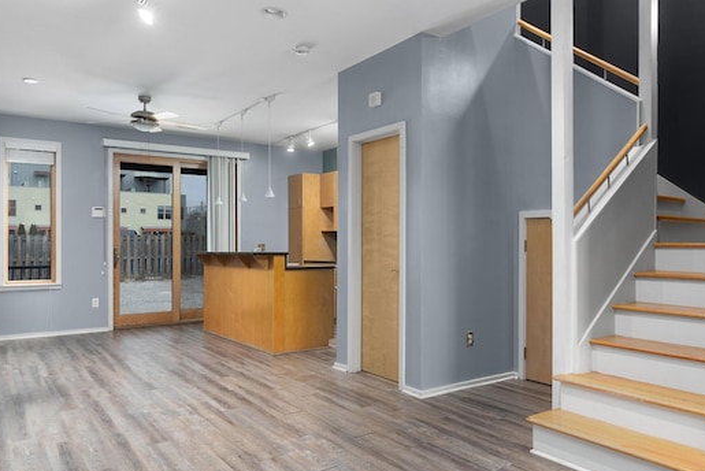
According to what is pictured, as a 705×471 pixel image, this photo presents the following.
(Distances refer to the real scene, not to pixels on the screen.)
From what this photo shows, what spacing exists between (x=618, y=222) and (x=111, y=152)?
6552 mm

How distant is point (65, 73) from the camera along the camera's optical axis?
5294 millimetres

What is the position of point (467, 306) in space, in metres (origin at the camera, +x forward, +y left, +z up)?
(4.42, -0.95, -0.58)

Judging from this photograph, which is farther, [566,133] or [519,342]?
[519,342]

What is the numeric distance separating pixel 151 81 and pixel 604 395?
4.99 m

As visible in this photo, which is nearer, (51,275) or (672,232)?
(672,232)

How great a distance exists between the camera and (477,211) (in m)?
4.48

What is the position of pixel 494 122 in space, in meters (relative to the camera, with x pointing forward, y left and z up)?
(4.60, -1.23, 0.97)

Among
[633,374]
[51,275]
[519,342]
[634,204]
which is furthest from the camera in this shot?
[51,275]

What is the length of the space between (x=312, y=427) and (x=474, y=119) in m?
2.73

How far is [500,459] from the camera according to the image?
9.70 feet

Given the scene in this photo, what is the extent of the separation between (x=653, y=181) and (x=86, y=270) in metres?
6.83

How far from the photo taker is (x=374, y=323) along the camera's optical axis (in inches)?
189

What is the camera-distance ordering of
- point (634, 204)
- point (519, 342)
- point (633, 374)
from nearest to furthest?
point (633, 374) → point (634, 204) → point (519, 342)

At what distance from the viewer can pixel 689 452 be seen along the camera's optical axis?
250 cm

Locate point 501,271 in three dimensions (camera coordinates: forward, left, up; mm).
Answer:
(4635, -1297, -314)

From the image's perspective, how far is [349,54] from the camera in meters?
4.69

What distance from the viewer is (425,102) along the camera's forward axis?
418 centimetres

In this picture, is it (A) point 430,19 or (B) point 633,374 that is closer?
(B) point 633,374

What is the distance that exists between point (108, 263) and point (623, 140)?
257 inches

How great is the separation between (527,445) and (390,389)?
1427 mm

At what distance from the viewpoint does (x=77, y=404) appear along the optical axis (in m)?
4.10

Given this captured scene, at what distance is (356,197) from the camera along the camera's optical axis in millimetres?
4921
